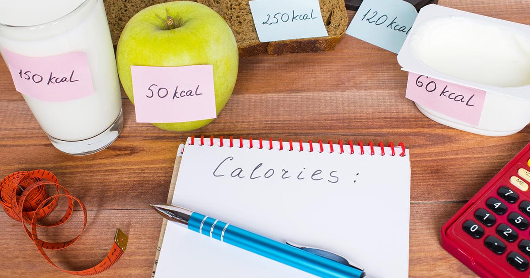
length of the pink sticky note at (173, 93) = 51 millimetres
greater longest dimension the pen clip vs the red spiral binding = the red spiral binding
